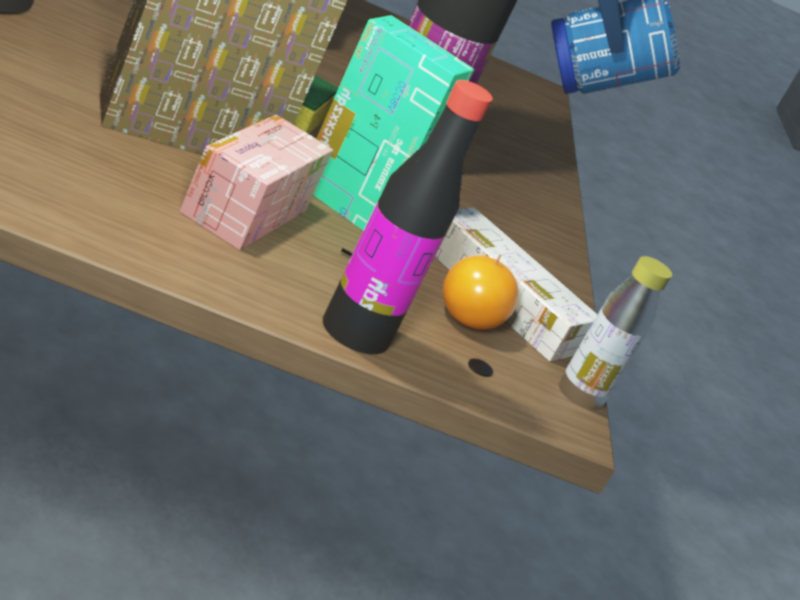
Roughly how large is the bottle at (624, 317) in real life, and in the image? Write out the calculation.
Actual size ≈ 14.2 cm
Endpoints: (575, 403), (658, 261)
Size in the image = √((658 − 575)² + (403 − 261)²) = 164 px
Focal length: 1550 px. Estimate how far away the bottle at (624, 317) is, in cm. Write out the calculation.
Depth = focal length × actual size ÷ size in the image = 1550 × 14.2 ÷ 164 = 134.2 cm
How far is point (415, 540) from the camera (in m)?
2.184
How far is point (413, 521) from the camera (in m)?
2.219
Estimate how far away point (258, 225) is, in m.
1.310
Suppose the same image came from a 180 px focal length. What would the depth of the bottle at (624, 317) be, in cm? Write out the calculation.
Depth = focal length × actual size ÷ size in the image = 180 × 14.2 ÷ 164 = 15.6 cm
